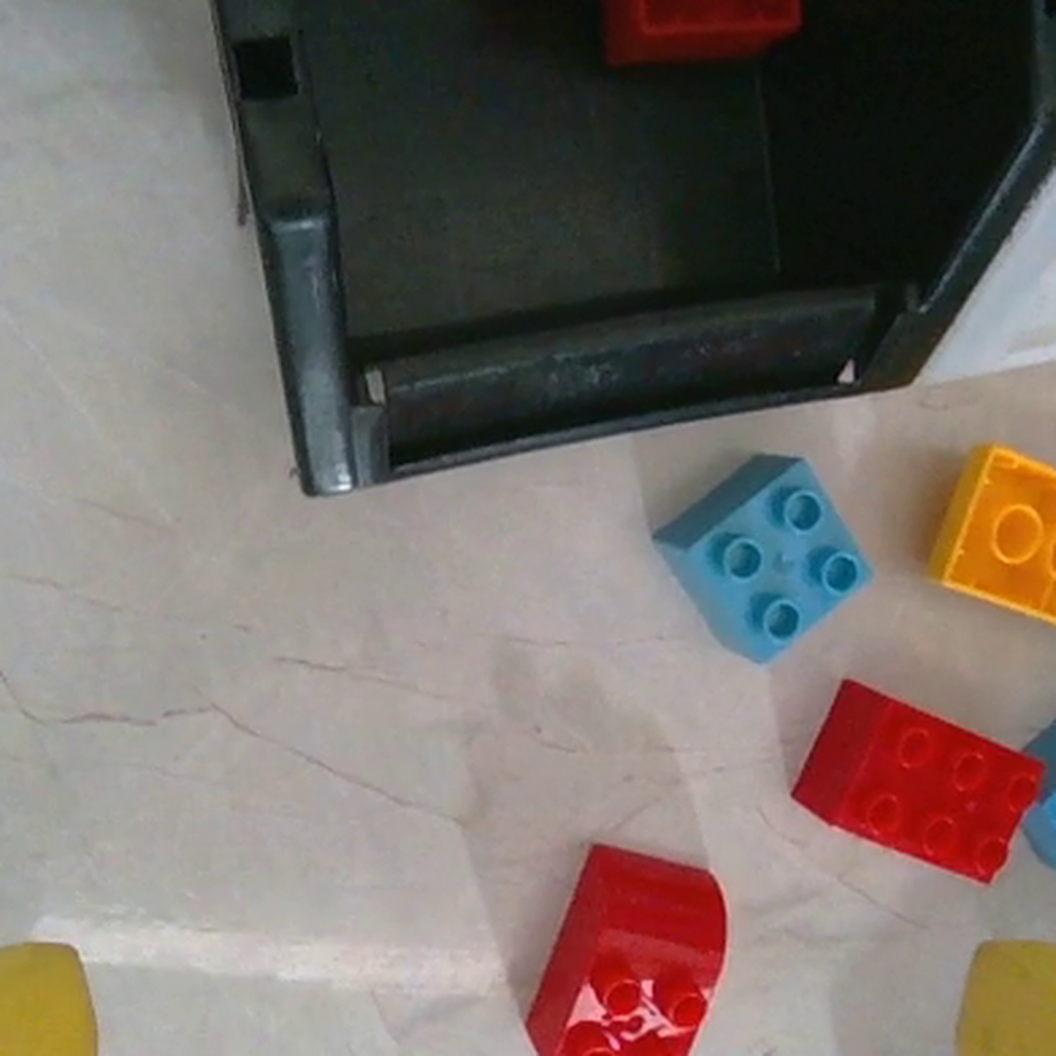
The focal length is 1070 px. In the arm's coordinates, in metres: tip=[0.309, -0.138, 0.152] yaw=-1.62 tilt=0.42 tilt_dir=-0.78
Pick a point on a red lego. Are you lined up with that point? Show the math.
Red lego: at (637, 957)
Going straight down, the gripper lands at: (334, 679)
Error right in the image ≈ 0.061 m
Error up in the image ≈ -0.061 m
Image right, in the arm's axes = (cos(yaw), sin(yaw)) = (cos(-1.62), sin(-1.62)) = (-0.049, -0.999)
Image up, in the arm's axes = (-sin(yaw), cos(yaw)) = (0.999, -0.049)
Move = error right · image right + error up · image up = 0.061 · (-0.049, -0.999) + (-0.061) · (0.999, -0.049) = (-0.064, -0.058) m
New position = tip + move = (0.309, -0.138) + (-0.064, -0.058) = (0.245, -0.196) m
Length of the move = √((-0.064)² + (-0.058)²) = 0.086 m
Lined up (within 0.02 m)? 0.086 ≥ 0.02, so no
